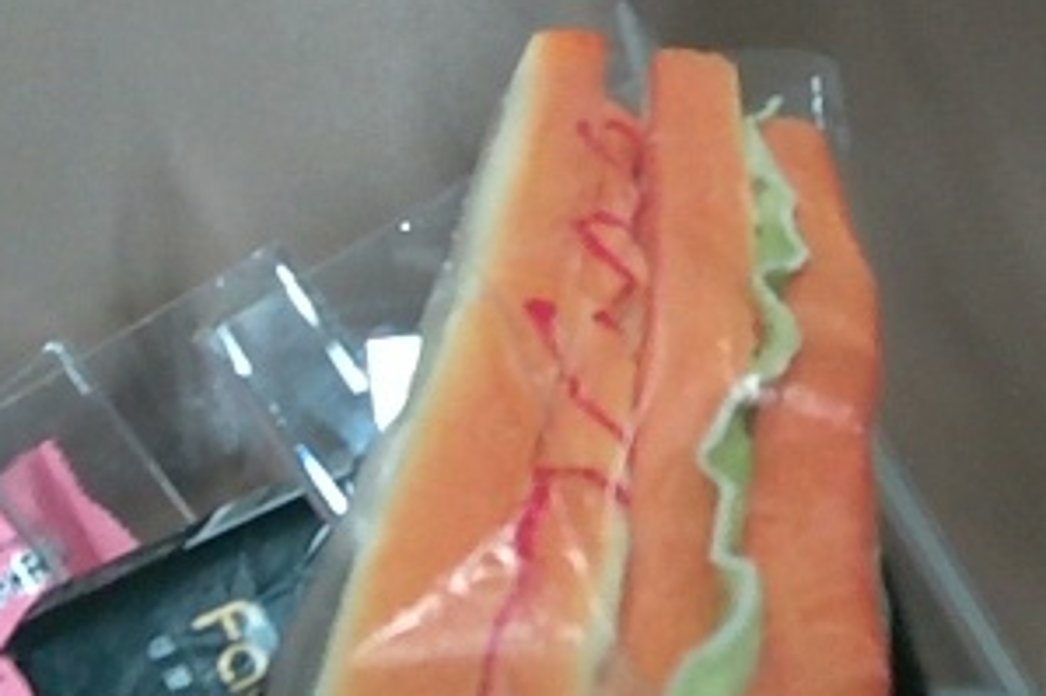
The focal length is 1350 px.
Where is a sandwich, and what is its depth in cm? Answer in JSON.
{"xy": [617, 529], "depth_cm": 12.0}
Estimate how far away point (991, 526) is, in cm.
37.7
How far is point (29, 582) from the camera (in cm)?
29.6
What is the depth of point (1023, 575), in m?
0.380
